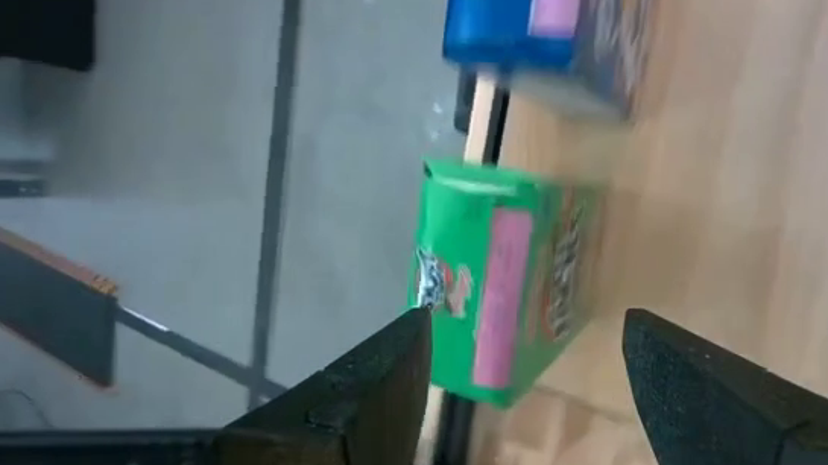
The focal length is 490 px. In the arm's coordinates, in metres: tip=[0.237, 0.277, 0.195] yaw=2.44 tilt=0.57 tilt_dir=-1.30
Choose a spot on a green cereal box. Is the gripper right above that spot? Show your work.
Green cereal box: pixel (503, 291)
Where the gripper would land: (652, 270)
Gap right in the picture ≈ -0.022 m
Gap up in the picture ≈ 0.004 m
Picture right, in the arm's axes = (cos(yaw), sin(yaw)) = (cos(2.44), sin(2.44)) = (-0.764, 0.645)
Picture up, in the arm's axes = (-sin(yaw), cos(yaw)) = (-0.645, -0.764)
Move = gap right · picture right + gap up · picture up = -0.022 · (-0.764, 0.645) + 0.004 · (-0.645, -0.764) = (0.014, -0.017) m
Target = tip + move = (0.237, 0.277) + (0.014, -0.017) = (0.251, 0.260) m
Distance to move = √(0.014² + (-0.017)²) = 0.022 m
Lined up (within 0.02 m)? 0.022 ≥ 0.02, so no
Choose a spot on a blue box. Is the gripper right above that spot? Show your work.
Blue box: pixel (549, 12)
Where the gripper would land: (652, 270)
Gap right in the picture ≈ -0.005 m
Gap up in the picture ≈ 0.080 m
Picture right, in the arm's axes = (cos(yaw), sin(yaw)) = (cos(2.44), sin(2.44)) = (-0.764, 0.645)
Picture up, in the arm's axes = (-sin(yaw), cos(yaw)) = (-0.645, -0.764)
Move = gap right · picture right + gap up · picture up = -0.005 · (-0.764, 0.645) + 0.080 · (-0.645, -0.764) = (-0.048, -0.064) m
Target = tip + move = (0.237, 0.277) + (-0.048, -0.064) = (0.189, 0.213) m
Distance to move = √((-0.048)² + (-0.064)²) = 0.080 m
Lined up (within 0.02 m)? 0.080 ≥ 0.02, so no
